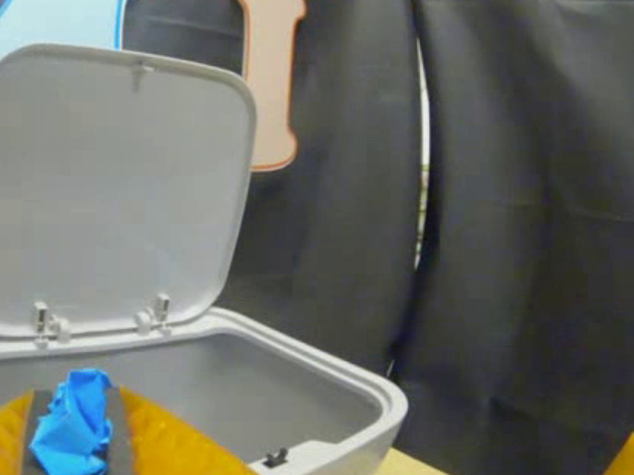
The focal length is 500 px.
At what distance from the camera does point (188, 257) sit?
0.372m

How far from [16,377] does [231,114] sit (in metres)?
0.270

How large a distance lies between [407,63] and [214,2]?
516 millimetres

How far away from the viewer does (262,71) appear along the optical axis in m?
0.734

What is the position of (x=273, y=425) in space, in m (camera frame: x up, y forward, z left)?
(-0.149, 0.331, 0.017)

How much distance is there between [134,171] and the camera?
318 millimetres

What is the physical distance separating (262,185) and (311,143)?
0.147 metres

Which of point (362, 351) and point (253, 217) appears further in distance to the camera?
point (362, 351)

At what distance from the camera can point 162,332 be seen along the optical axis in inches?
13.84

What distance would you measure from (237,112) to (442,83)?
31.56 inches

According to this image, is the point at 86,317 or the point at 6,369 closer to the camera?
the point at 6,369

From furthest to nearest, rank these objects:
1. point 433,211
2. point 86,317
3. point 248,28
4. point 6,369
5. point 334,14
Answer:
point 433,211
point 334,14
point 248,28
point 86,317
point 6,369

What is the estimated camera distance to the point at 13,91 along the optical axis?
237 mm

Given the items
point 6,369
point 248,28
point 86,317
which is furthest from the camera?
point 248,28

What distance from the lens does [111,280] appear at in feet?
1.073

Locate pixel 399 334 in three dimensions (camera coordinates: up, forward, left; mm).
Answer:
(-239, 1090, -201)

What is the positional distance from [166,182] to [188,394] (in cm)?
19.6

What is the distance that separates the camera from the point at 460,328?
3.139ft

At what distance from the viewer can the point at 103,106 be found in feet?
0.937

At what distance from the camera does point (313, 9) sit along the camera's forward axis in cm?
84.0

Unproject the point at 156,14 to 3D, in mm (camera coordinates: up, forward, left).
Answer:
(349, 588, 198)

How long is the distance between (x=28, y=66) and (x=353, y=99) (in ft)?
2.524

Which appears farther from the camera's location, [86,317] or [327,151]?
[327,151]
